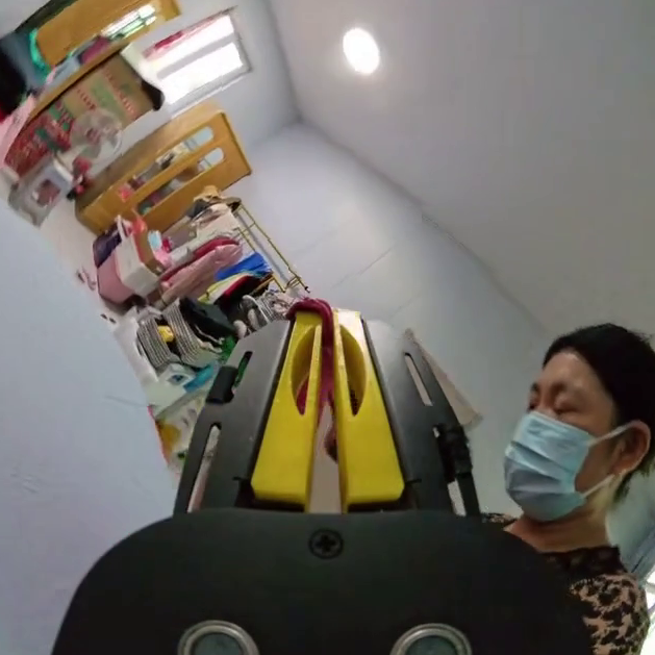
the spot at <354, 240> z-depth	2928 mm.
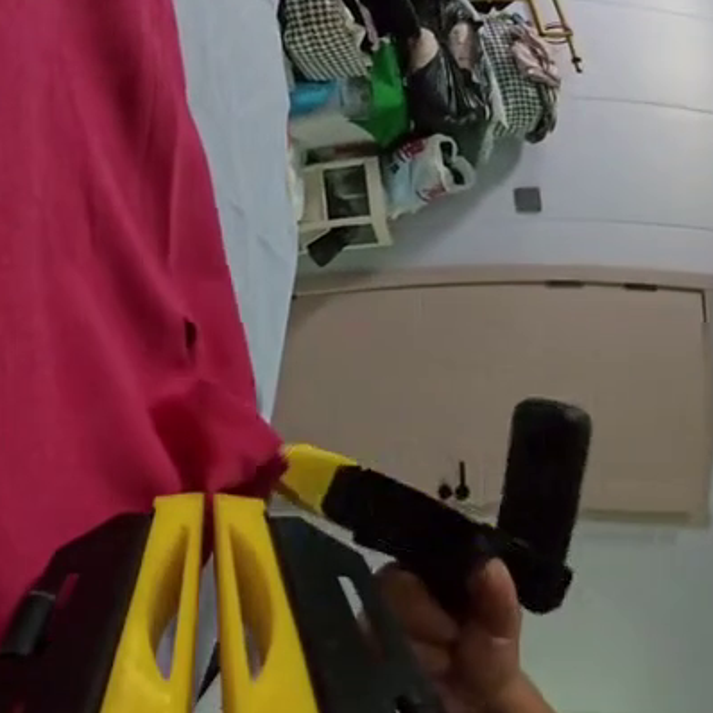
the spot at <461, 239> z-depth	2258 mm.
